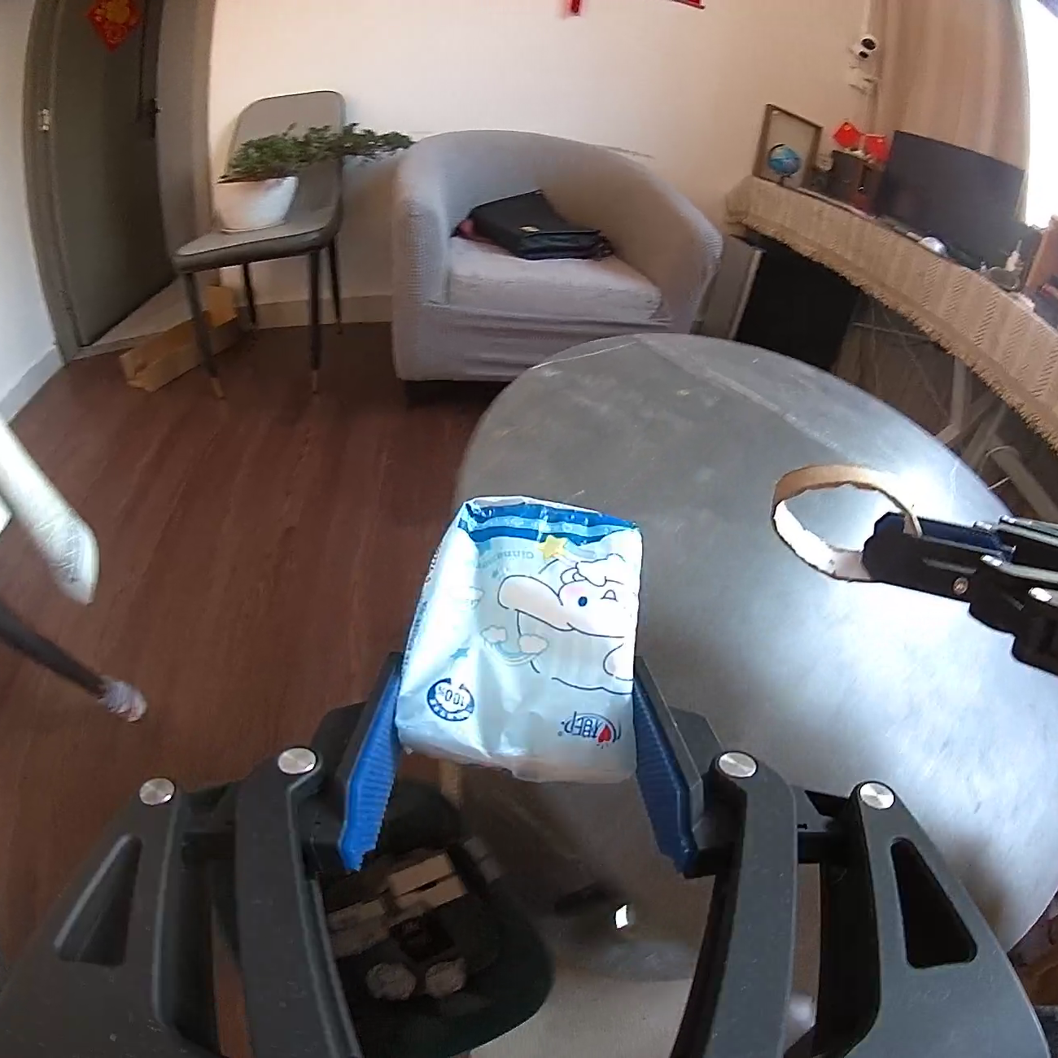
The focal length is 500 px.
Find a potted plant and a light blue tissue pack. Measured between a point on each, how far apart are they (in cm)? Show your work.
Potted plant: at (258, 185), depth ≈ 86.2 cm
Light blue tissue pack: at (516, 674), depth ≈ 10.7 cm
Gap across the image ≈ 107.7 cm
Depth gap = 86.2 - 10.7 = 75.5 cm
Straight-line distance = sqrt(gap across the image^2 + depth gap^2) = sqrt(107.7^2 + 75.5^2) = 131.5 cm
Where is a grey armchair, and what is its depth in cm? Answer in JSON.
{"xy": [475, 310], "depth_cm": 95.1}
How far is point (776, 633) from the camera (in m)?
0.18
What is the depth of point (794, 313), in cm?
132.4
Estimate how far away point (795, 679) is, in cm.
16.9
